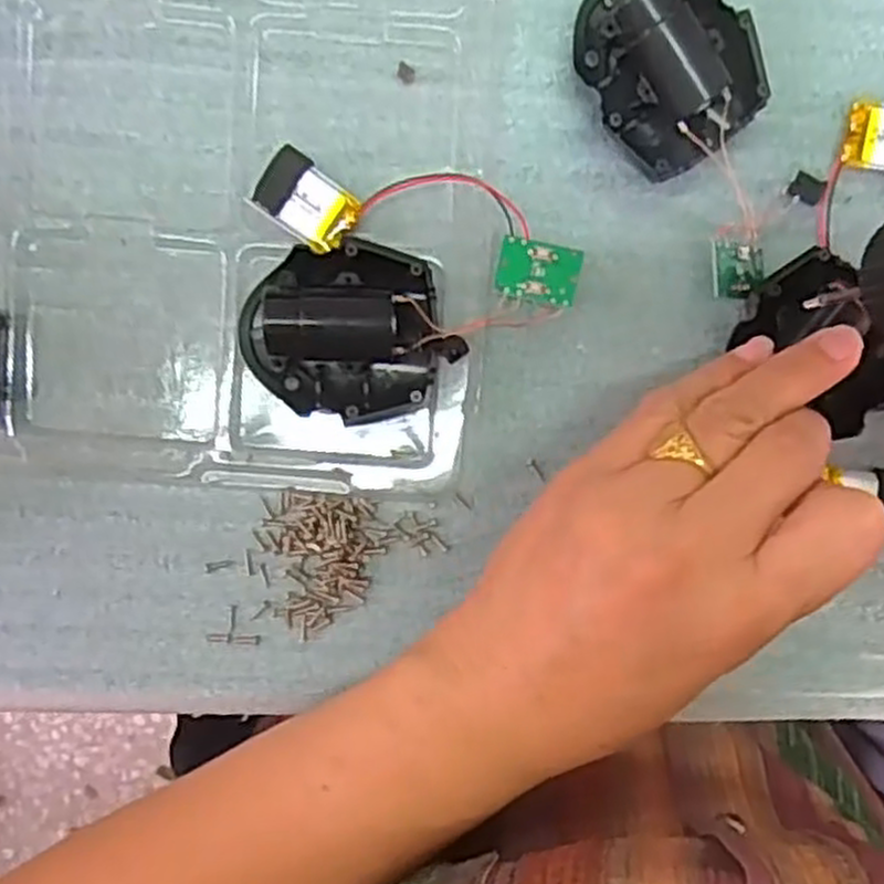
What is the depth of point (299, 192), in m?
0.264
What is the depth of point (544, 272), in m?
0.272
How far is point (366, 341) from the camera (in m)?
0.254
